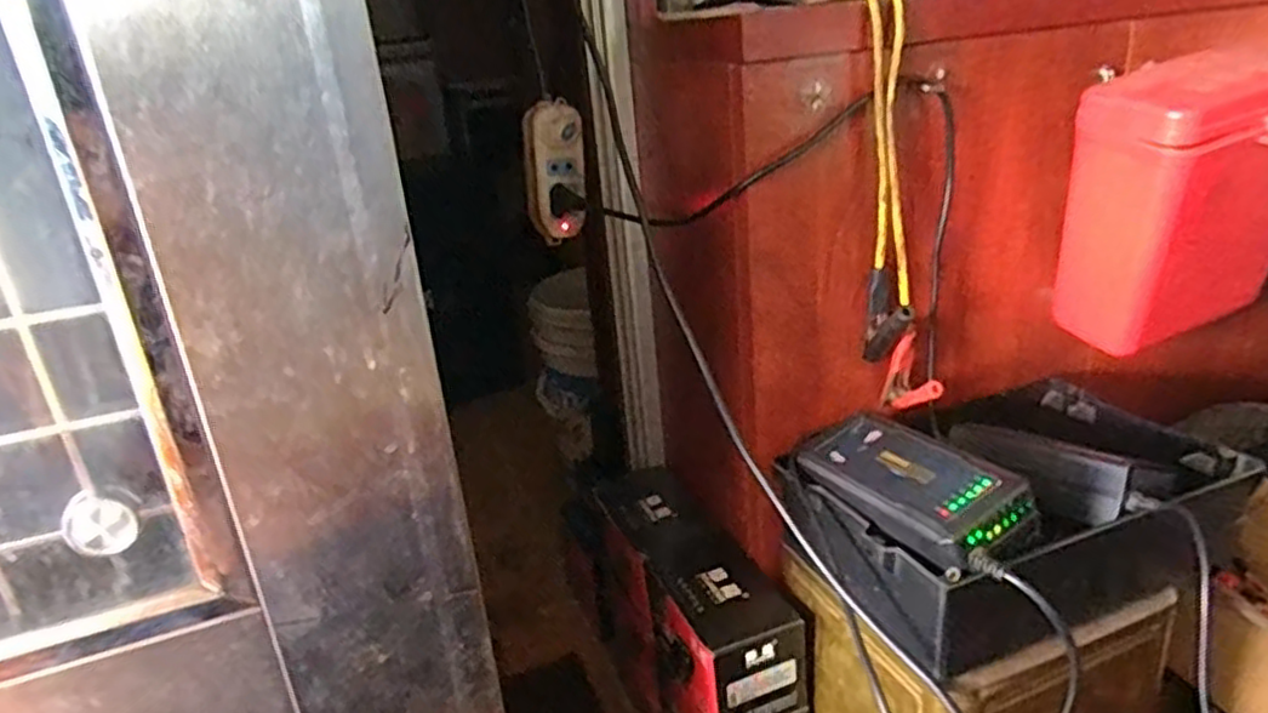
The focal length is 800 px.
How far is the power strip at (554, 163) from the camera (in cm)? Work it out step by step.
Opposite edges: (549, 99), (560, 243)
Real span ≈ 14.8 cm
Span in the image = sqrt((560 - 549)^2 + (243 - 99)^2) = 144 px
Distance from the camera = focal length * real span / span in the image = 800 * 14.8 / 144 = 82.2 cm
